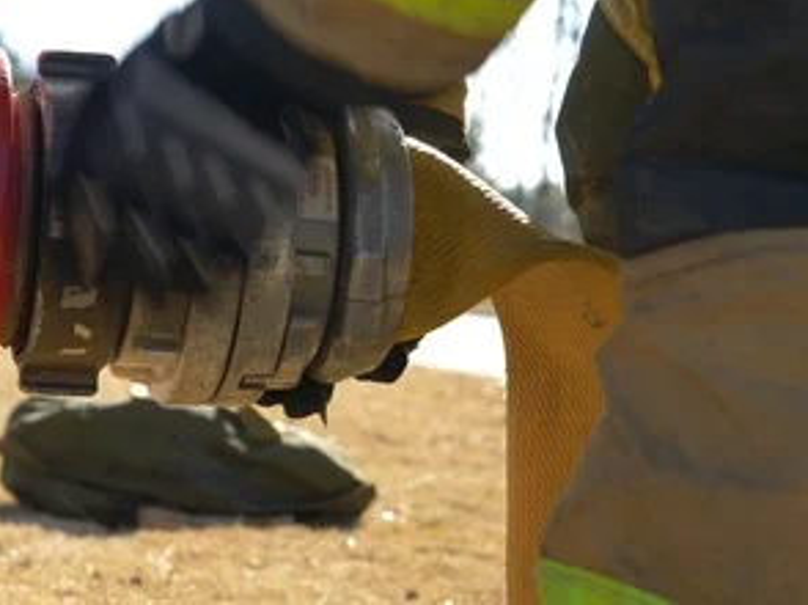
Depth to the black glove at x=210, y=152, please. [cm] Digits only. 141
